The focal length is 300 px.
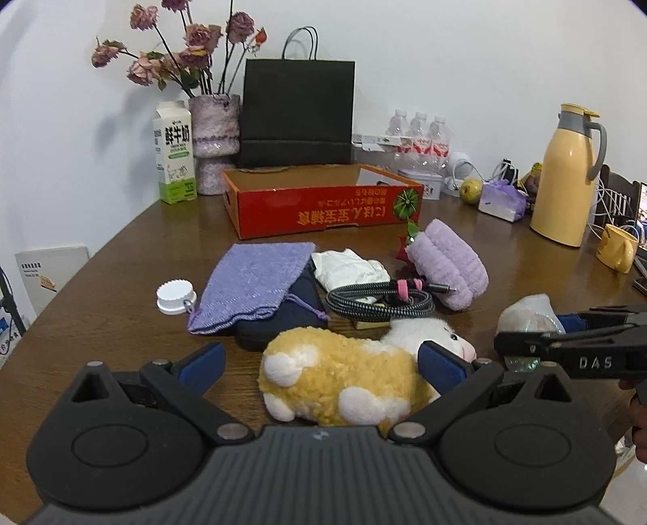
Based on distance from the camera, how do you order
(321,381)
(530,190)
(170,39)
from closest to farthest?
(321,381) → (170,39) → (530,190)

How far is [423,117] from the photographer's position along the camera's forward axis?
2.400 feet

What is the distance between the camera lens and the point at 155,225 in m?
0.479

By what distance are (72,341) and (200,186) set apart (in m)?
0.529

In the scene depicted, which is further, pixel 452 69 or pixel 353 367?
pixel 452 69

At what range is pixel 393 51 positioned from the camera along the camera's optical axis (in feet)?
2.144

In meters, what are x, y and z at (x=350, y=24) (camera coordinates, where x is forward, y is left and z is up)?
(0.606, -0.076, 0.654)

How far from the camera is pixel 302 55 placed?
0.638 metres

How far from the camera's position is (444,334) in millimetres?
174

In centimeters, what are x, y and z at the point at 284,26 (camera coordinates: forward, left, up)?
(59.2, 9.8, 62.9)

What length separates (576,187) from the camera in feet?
1.471

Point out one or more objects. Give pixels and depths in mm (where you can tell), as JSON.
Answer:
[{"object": "yellow mug", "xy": [616, 248]}, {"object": "yellow thermos jug", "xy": [568, 174], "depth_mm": 451}, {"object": "black paper bag", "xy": [297, 113], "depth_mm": 617}, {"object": "milk carton", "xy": [174, 154], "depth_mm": 567}, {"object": "wooden table", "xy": [505, 259], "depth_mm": 416}]

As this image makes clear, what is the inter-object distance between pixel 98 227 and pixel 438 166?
104.6 centimetres

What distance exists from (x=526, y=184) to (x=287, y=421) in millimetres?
1028

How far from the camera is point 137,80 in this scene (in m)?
0.427

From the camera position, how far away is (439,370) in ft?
0.383

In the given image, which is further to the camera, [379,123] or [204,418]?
[379,123]

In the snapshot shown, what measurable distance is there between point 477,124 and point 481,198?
0.321 metres
